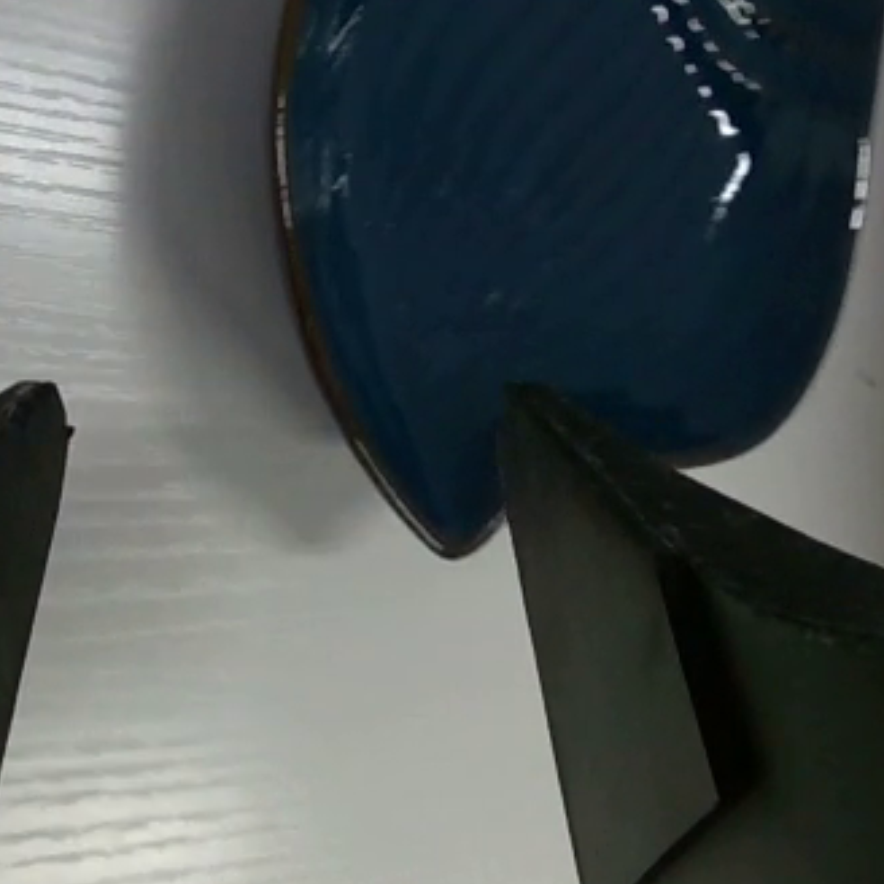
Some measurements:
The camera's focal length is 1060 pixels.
What's the lateral misalignment of the navy leaf plate at x=580, y=138 relative to the jaws? No need to be exact.
2 in right
From the camera, how far is the navy leaf plate at x=580, y=138? No need to be exact.
8 in
